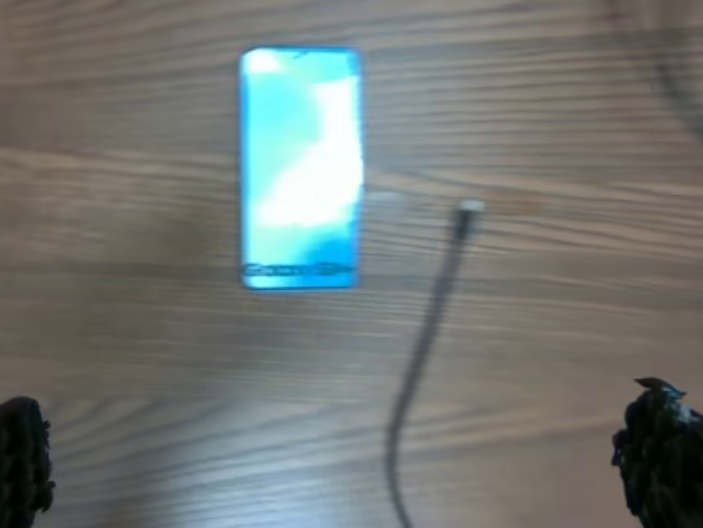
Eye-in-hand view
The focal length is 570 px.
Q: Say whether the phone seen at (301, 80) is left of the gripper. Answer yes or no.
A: yes
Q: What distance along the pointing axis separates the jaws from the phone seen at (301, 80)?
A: 304 millimeters
